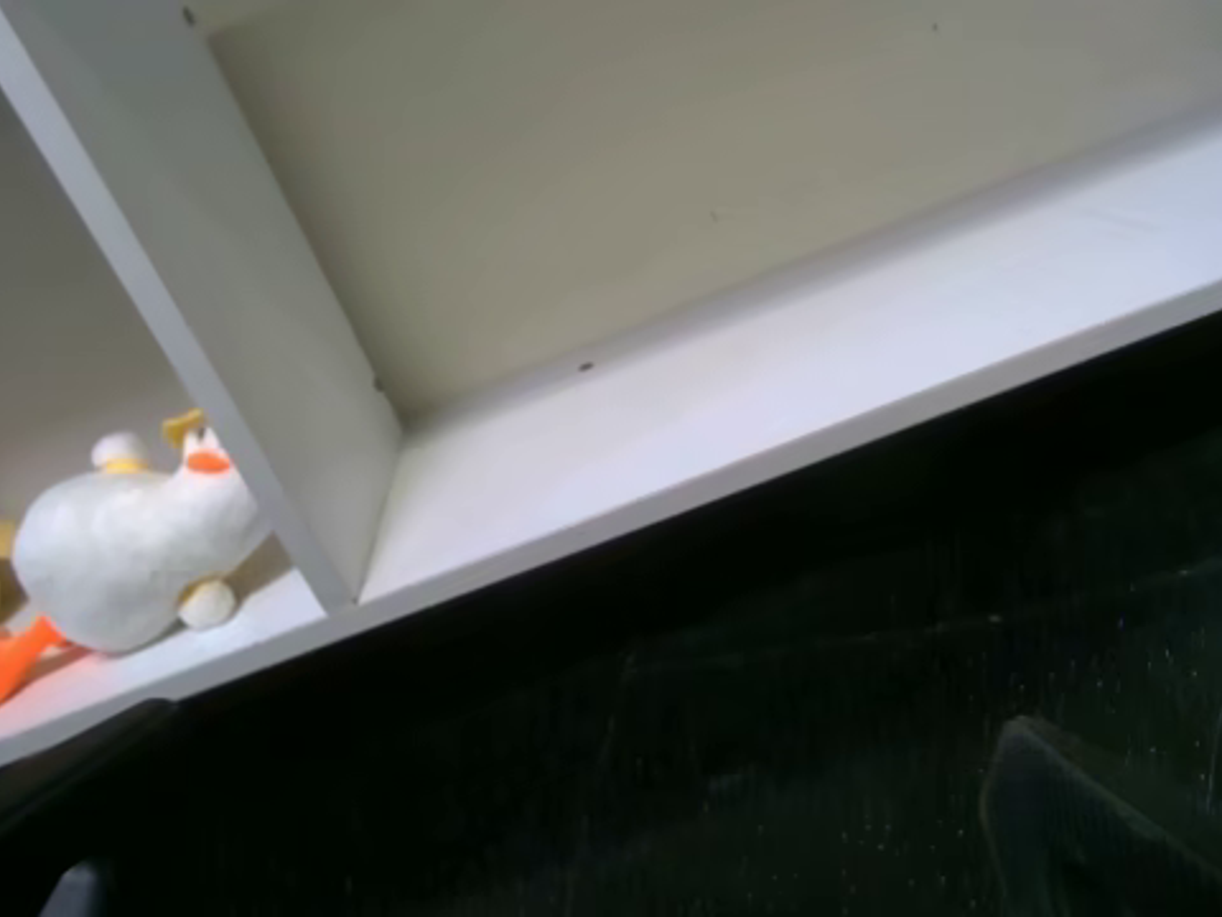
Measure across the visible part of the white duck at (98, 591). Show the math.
Real size ~ 7.4 cm
Endpoints: (59, 485), (120, 649)
Size in the image = sqrt((120 - 59)**2 + (649 - 485)**2) = 175 px
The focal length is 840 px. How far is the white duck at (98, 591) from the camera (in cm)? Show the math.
Depth = focal length * real size / size in the image = 840 * 7.4 / 175 = 35.5 cm
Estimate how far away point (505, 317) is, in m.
0.465
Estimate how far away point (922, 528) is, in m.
0.379
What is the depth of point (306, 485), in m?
0.318
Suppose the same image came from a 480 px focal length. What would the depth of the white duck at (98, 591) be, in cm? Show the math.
Depth = focal length * real size / size in the image = 480 * 7.4 / 175 = 20.3 cm
